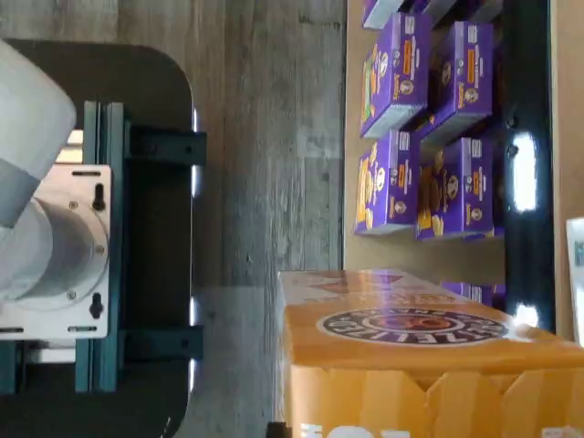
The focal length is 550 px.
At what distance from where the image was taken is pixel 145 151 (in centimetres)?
66.1

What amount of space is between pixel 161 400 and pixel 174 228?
0.208 m

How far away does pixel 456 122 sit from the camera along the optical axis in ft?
2.847

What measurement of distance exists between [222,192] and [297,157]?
0.161 m

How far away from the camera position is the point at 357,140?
1005mm

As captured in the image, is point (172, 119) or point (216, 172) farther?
point (216, 172)

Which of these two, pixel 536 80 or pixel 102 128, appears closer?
pixel 536 80

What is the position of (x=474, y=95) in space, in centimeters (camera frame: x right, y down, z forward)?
(26.0, -19.9, 82.4)

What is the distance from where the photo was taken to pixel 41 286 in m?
0.496

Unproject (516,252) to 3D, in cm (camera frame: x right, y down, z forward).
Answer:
(14.9, 1.6, 38.0)

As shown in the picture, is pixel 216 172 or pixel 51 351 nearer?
pixel 51 351

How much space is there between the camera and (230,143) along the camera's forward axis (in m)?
1.050

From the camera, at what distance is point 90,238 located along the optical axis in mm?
594

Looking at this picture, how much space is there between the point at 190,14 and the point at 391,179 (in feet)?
1.813

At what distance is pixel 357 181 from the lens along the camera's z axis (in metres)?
0.996

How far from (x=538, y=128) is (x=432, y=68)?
1.952 ft

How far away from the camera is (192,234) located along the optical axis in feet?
2.308

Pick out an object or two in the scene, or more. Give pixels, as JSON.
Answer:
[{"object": "round dark logo", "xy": [411, 326]}]
